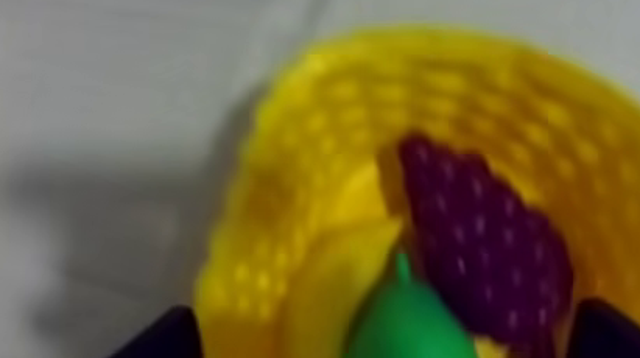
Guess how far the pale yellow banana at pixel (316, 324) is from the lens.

28.9 cm

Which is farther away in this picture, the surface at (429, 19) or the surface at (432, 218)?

the surface at (429, 19)

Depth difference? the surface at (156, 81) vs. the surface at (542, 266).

8.9 cm

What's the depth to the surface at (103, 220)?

35.2 cm

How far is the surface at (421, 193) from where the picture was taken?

29.0 cm

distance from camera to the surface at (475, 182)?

28.8 cm

